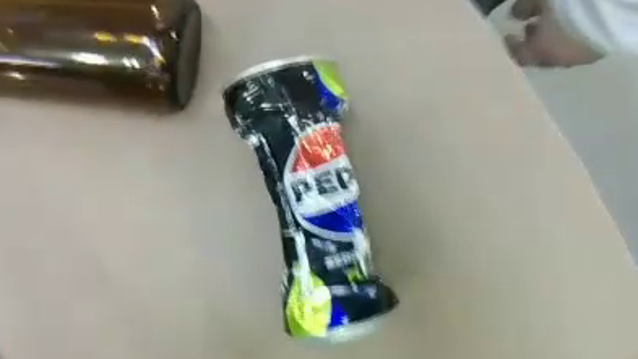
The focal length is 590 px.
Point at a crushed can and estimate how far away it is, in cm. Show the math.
Pixel: (315, 221)
Edges: (274, 62), (350, 336)
Size in pixels = sqrt((350 - 274)^2 + (336 - 62)^2) = 284 px
Physical size: about 11.2 cm
Depth = focal length * physical size / size in pixels = 590 * 11.2 / 284 = 23.3 cm
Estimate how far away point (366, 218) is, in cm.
27.5
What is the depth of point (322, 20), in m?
0.27
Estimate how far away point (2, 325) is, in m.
0.27
